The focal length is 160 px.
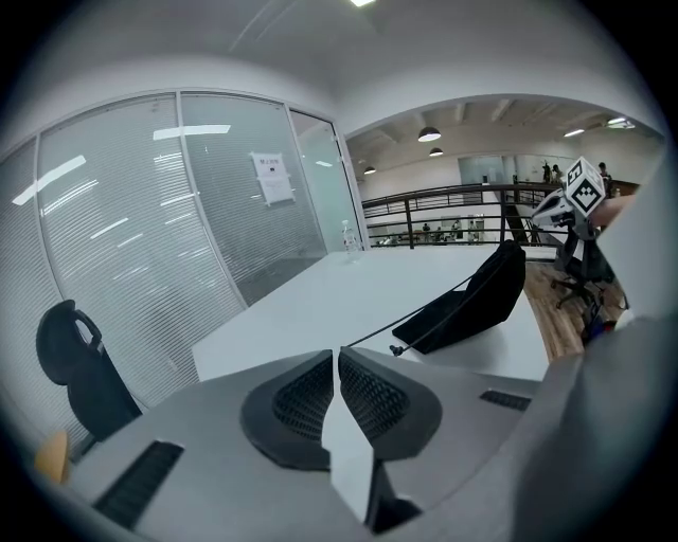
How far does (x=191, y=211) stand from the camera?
0.773 meters

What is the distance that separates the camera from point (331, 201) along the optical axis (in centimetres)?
199.2

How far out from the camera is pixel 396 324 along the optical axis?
0.377 meters

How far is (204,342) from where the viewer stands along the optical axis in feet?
1.629

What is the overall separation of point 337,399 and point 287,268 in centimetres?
127.6

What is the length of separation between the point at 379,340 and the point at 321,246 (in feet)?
4.960

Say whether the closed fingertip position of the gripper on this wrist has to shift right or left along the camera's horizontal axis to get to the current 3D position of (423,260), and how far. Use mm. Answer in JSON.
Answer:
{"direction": "right", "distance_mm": 370}

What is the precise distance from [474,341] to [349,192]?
241.3 centimetres

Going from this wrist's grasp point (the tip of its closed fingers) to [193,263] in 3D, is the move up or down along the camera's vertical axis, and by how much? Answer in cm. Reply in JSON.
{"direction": "up", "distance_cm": 10.9}

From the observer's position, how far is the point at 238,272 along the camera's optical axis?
1064 millimetres

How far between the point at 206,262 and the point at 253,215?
1.636 ft

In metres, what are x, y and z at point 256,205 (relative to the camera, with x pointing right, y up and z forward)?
(-0.627, 0.524, 1.142)

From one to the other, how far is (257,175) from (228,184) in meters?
0.273

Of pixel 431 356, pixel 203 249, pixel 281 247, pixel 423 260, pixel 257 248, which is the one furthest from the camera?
pixel 281 247

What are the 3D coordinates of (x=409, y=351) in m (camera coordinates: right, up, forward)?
(0.153, -0.168, 0.297)

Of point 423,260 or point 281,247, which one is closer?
point 423,260

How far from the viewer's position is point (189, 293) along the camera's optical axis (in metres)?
0.793

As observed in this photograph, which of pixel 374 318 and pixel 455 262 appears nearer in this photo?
pixel 374 318

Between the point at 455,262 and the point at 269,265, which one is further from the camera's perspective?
the point at 269,265

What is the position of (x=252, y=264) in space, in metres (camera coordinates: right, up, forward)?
(-0.640, 0.059, 1.147)

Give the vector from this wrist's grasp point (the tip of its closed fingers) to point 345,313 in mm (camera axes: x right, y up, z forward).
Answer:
(22, -75, 366)

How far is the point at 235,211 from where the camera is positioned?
1.014 meters

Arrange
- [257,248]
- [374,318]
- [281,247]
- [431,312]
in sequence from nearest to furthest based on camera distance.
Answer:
[431,312] < [374,318] < [257,248] < [281,247]

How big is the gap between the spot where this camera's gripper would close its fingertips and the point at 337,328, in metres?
0.333

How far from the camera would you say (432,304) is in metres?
0.390

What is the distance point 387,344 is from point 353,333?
0.093m

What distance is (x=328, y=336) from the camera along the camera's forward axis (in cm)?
40.9
